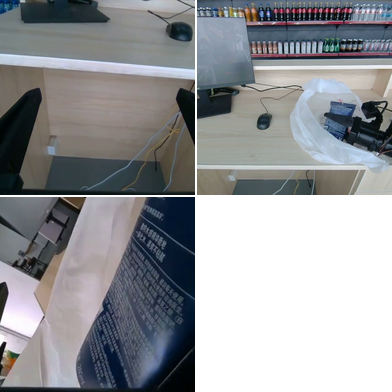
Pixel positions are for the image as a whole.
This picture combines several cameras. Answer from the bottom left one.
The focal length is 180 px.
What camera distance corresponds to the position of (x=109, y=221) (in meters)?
0.18

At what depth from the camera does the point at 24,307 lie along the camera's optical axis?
2777 millimetres

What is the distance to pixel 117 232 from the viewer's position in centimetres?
17.8

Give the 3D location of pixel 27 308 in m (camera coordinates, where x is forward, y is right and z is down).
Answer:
(2.795, -1.118, 0.231)

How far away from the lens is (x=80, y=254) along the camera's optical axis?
0.634 feet

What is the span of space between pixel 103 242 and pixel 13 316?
114.55 inches

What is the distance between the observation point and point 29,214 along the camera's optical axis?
611 millimetres

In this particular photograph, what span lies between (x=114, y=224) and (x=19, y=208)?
56.6 cm

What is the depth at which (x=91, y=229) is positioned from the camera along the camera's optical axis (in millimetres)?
179

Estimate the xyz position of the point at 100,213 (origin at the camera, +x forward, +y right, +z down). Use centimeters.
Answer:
(17.3, 0.2, -7.5)

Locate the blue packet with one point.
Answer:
[169, 290]

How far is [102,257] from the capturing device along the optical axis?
0.638 feet

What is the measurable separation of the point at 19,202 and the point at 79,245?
1.751 ft

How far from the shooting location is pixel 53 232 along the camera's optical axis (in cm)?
98.2
